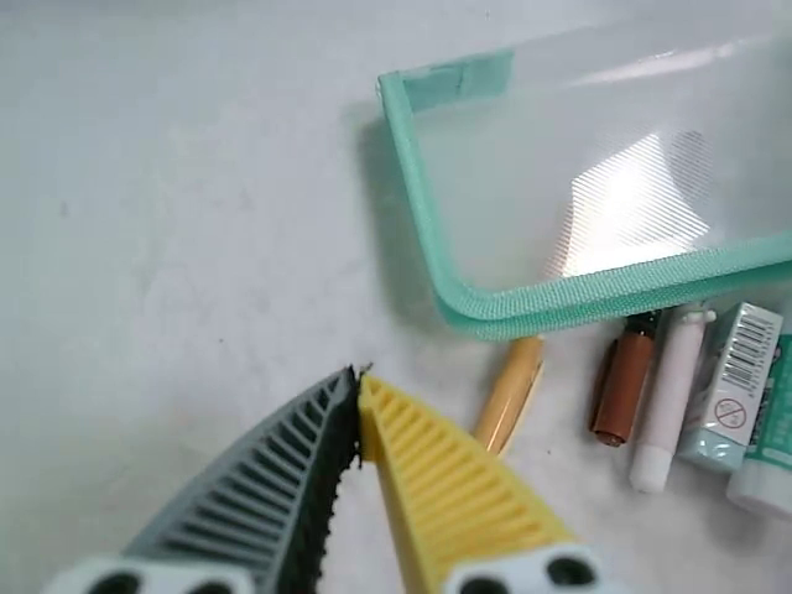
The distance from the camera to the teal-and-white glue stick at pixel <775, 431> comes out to 0.183 m.
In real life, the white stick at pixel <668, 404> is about 0.071 m long.
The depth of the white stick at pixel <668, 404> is 0.198 m.
